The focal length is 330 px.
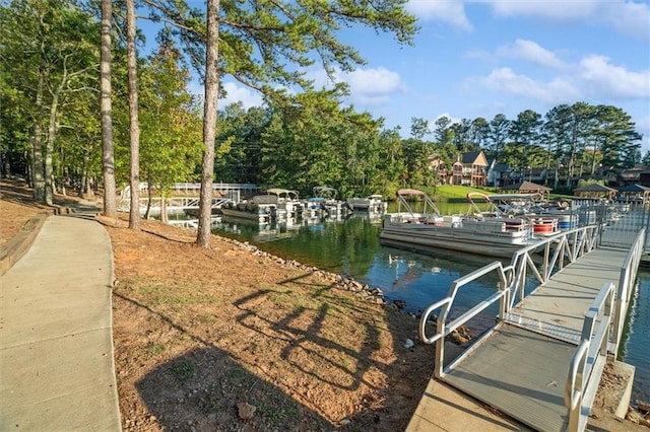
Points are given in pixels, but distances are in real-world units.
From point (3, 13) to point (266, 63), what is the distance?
1310 centimetres

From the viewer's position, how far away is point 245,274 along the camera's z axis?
7.36 metres

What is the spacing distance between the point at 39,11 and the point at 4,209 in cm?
864

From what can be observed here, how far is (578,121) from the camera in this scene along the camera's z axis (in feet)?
205

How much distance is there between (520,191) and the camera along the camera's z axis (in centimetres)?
3491

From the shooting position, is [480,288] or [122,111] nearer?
[480,288]

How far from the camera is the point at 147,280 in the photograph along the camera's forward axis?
589cm

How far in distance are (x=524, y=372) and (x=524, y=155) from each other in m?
77.6

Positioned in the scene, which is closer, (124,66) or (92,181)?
(124,66)

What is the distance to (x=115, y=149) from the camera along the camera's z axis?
13477mm

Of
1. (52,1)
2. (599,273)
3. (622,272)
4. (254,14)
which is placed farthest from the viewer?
(52,1)

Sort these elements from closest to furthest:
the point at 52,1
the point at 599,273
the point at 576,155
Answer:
the point at 599,273
the point at 52,1
the point at 576,155

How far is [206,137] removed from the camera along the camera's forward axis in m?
8.39

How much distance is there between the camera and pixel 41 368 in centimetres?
301

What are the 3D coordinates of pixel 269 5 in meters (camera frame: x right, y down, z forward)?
(-1.41, -5.35, 8.43)

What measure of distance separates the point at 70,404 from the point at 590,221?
18085 mm

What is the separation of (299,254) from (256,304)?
9.76 metres

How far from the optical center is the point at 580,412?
255cm

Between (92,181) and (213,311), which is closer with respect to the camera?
(213,311)

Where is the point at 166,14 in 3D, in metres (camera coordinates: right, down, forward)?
(-4.96, -6.29, 10.36)

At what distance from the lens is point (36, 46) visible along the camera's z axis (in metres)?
14.4

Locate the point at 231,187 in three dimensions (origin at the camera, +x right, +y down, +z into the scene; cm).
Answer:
(-1361, -419, 4806)

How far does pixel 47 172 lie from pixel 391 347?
18784 millimetres
